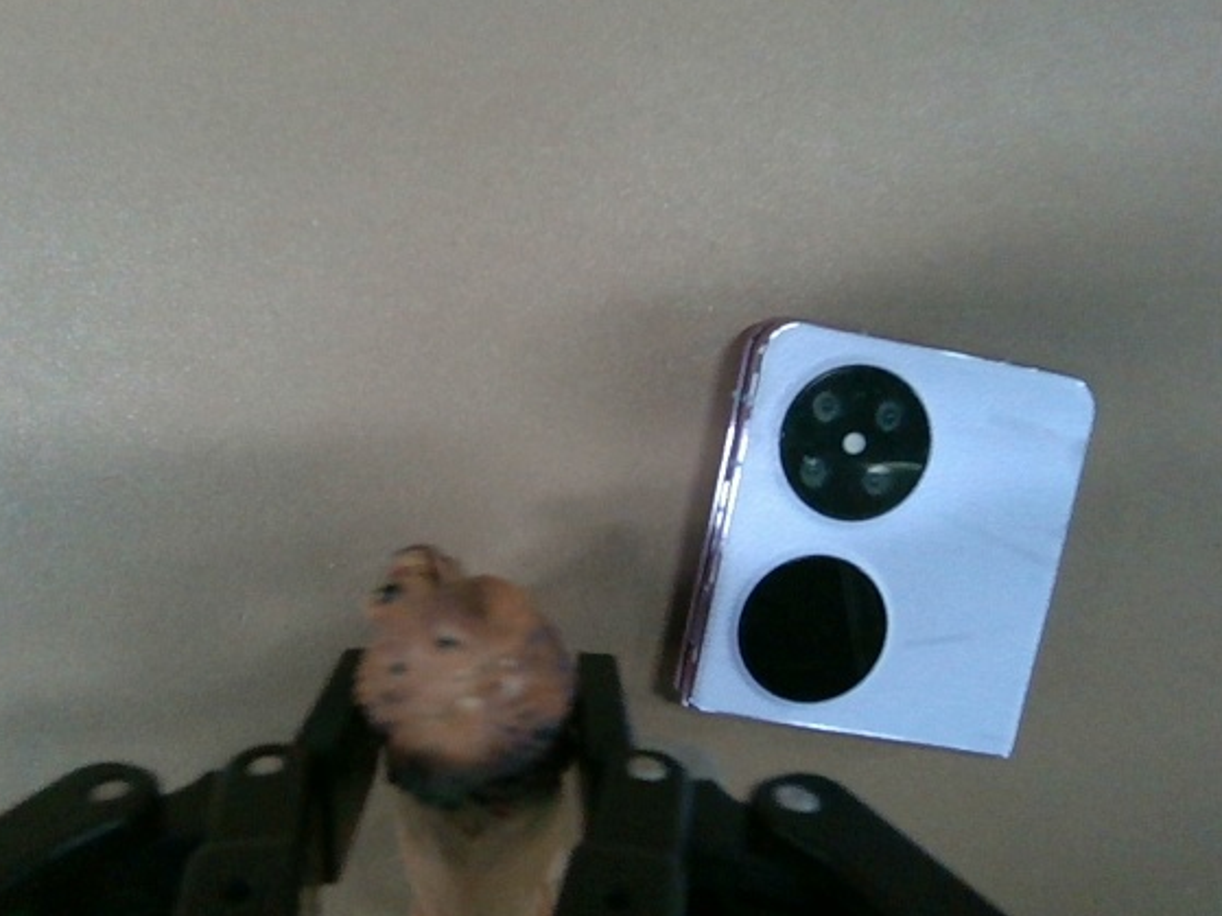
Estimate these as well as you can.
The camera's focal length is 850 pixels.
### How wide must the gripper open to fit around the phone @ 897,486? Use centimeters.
Around 7.3 centimeters across.

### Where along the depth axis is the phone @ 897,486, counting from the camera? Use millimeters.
Maybe 170 millimeters.

